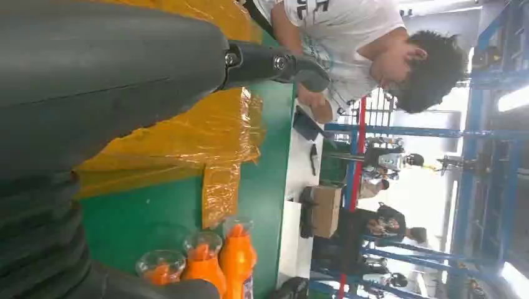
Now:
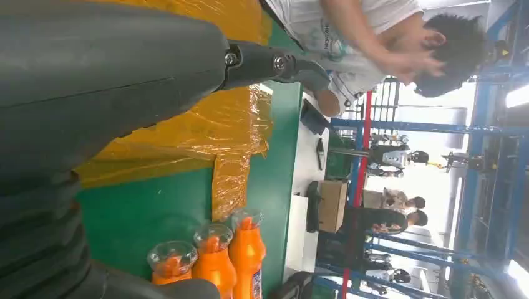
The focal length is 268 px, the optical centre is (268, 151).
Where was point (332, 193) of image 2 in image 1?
[327, 198]
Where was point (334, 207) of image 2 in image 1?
[328, 212]
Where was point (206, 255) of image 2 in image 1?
[196, 262]
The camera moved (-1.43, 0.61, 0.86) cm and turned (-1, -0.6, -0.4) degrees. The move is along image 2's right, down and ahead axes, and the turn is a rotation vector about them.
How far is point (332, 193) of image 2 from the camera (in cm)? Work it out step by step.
In image 1: (327, 198)
Lens distortion: small
Corrected for the turn = (327, 198) rotated by (1, 0.6, 0.4) degrees = (329, 194)
Disparity in x = 329 − 332 = -3 px, too small to triangulate
Depth by eye ≈ 113.5 cm
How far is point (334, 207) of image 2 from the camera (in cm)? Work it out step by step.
In image 1: (328, 212)
Lens distortion: small
Corrected for the turn = (328, 212) rotated by (1, 0.6, 0.4) degrees = (330, 208)
Disparity in x = 330 − 334 = -4 px, too small to triangulate
Depth by eye ≈ 111.2 cm
